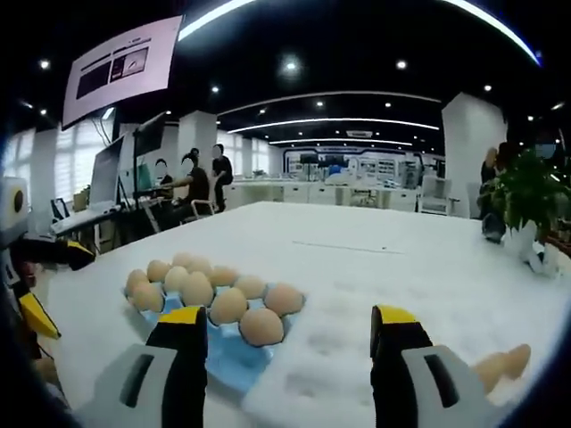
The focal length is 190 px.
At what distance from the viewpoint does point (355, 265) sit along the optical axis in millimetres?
355

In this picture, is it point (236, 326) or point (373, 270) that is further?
point (373, 270)

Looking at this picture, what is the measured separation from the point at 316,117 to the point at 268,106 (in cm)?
131.8

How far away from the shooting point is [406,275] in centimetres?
29.5

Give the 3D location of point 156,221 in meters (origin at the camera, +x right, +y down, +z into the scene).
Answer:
(-1.501, 0.006, 1.764)

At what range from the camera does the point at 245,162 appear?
564.8 centimetres

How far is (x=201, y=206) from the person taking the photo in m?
1.99

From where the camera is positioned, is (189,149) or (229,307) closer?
(229,307)

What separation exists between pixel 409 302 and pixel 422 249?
255mm

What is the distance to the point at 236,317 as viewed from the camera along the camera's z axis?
0.540 ft

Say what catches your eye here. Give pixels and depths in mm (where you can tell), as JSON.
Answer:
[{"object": "egg tray", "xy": [227, 366], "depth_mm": 117}, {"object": "plant", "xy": [526, 192]}, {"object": "white tray", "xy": [331, 356], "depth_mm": 126}]

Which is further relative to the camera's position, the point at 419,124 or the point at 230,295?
the point at 419,124

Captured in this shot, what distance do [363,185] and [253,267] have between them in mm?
2884

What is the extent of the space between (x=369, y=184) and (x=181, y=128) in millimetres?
4344

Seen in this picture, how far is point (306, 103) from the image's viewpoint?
4.01 metres

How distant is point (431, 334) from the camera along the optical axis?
0.15m

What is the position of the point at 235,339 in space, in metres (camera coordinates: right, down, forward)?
(-0.048, 0.107, 0.142)

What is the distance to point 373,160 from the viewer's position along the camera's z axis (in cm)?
476.7
